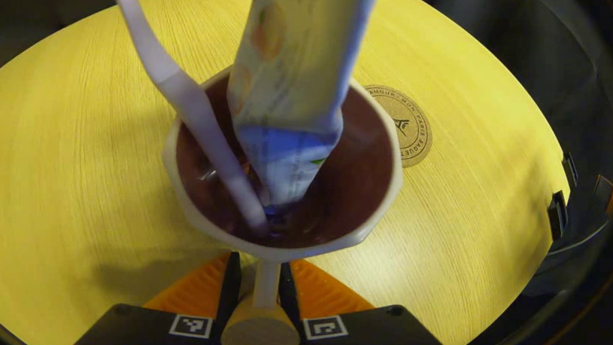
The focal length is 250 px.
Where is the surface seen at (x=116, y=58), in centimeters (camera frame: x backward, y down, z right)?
(-18.0, -14.5, -21.1)

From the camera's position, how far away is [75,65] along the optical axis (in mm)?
165

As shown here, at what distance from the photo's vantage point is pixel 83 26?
18.8cm

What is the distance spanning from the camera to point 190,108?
0.182 ft

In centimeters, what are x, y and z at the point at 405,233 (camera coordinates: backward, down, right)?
(-17.3, 5.5, 7.8)

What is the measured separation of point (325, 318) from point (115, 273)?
148 millimetres

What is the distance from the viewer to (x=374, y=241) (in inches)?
6.56

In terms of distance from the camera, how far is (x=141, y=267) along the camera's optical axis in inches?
4.96

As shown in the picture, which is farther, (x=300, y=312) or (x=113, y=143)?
(x=113, y=143)

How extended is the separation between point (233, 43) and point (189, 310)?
0.27m

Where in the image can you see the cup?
[283, 233]

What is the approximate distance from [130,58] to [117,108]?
84 millimetres

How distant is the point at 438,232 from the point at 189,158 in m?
0.20

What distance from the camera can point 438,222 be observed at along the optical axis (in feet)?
0.60

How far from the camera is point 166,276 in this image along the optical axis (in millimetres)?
128

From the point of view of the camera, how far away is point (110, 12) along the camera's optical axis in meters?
0.21

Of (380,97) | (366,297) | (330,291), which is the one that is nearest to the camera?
(330,291)

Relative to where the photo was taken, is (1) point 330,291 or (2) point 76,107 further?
(2) point 76,107
